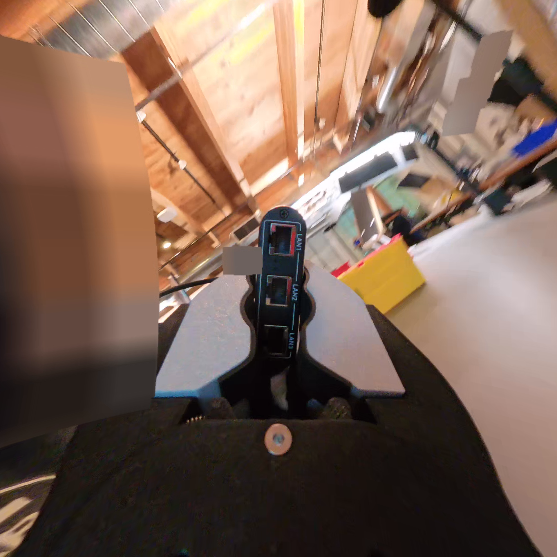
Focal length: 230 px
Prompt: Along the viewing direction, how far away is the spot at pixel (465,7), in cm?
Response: 354.4 centimetres

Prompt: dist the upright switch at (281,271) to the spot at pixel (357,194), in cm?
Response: 138.5 centimetres

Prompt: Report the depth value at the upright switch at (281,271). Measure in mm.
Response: 106 millimetres

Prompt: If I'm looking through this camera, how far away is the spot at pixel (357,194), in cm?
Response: 132.8 centimetres

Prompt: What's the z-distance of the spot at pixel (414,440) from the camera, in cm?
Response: 5.3 centimetres

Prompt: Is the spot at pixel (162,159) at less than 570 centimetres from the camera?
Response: yes

